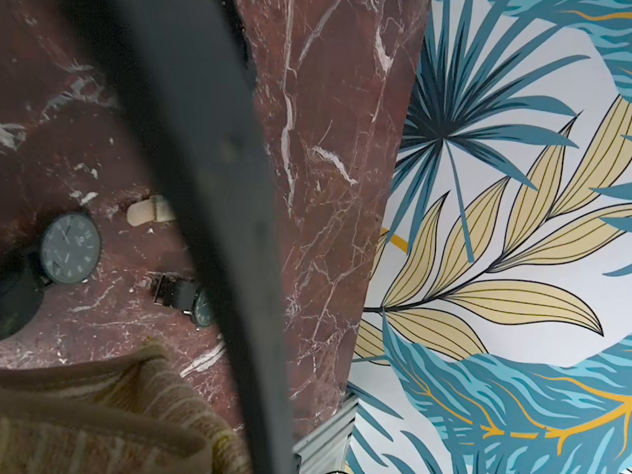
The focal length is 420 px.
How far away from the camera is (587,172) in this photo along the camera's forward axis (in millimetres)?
610

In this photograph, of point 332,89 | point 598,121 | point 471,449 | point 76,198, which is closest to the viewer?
point 76,198

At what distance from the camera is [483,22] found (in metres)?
0.69

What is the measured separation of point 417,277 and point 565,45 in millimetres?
383

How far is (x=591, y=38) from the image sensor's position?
0.62m

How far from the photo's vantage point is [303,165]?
0.45 metres

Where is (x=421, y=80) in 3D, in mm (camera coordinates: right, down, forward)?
(178, -244, 734)

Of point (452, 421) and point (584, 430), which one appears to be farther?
point (452, 421)

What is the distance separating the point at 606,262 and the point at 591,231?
44 millimetres

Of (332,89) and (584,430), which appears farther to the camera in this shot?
(584,430)

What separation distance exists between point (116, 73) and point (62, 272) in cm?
23.6

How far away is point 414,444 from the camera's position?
0.72m

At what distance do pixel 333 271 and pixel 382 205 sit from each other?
0.16 m

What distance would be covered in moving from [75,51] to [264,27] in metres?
0.17

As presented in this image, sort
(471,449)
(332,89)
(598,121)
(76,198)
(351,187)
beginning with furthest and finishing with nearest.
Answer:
(471,449), (598,121), (351,187), (332,89), (76,198)

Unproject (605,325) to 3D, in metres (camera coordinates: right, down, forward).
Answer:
(0.409, 0.119, 0.588)

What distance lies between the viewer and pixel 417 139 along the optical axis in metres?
0.73

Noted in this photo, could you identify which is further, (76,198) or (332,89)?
(332,89)

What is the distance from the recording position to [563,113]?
628mm

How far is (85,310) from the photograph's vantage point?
10.47 inches

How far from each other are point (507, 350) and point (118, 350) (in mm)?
577

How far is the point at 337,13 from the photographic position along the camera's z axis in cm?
44.5

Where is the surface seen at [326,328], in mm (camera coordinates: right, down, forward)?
(15, 125, 590)
